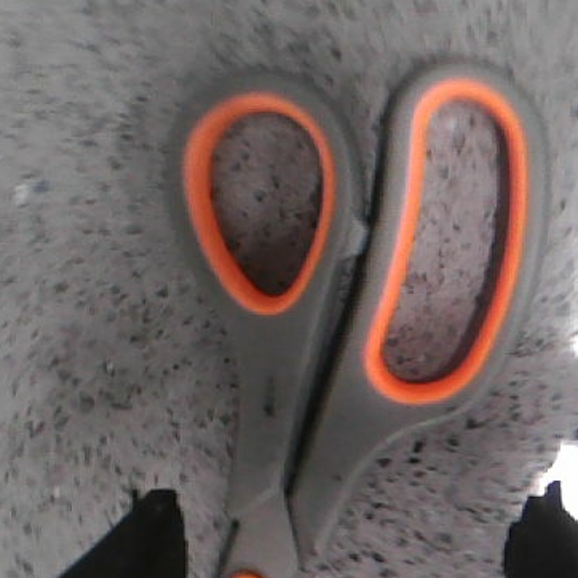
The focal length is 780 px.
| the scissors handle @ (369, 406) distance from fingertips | 5cm. |
